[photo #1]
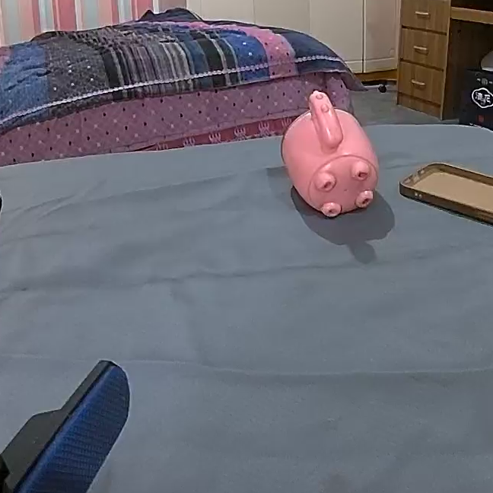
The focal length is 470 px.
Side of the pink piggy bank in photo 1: right.
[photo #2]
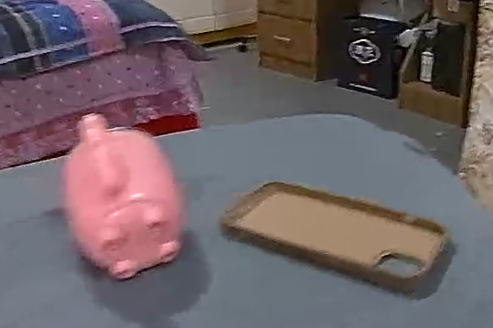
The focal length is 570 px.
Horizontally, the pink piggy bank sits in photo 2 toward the left.
